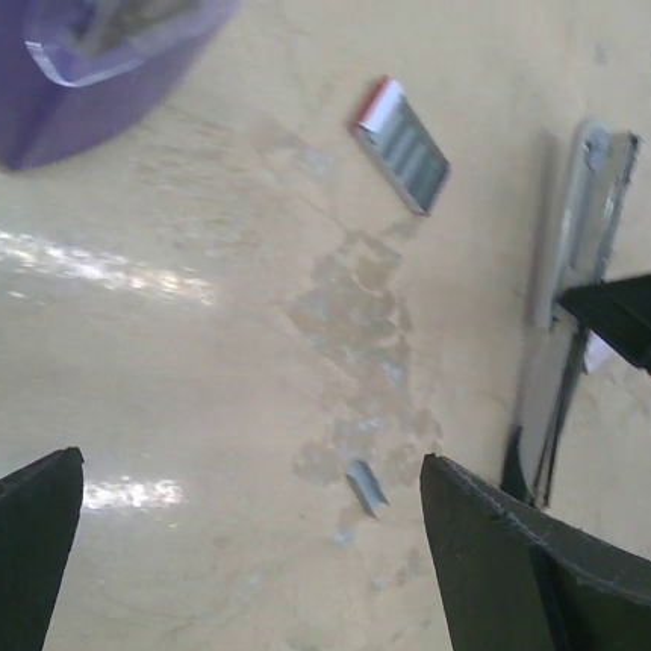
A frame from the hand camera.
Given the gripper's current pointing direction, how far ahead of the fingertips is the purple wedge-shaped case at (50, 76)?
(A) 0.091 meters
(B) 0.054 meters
A

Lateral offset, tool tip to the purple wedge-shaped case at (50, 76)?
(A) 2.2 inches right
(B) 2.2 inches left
B

